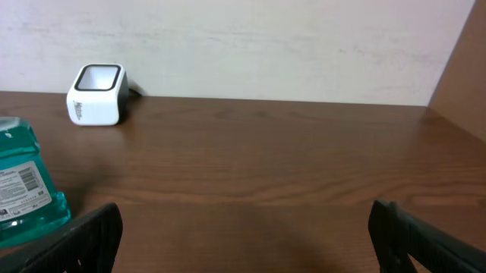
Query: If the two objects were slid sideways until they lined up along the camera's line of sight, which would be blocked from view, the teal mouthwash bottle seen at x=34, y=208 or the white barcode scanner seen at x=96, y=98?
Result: the white barcode scanner
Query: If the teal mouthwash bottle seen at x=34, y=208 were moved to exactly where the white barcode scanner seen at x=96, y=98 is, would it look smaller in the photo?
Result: yes
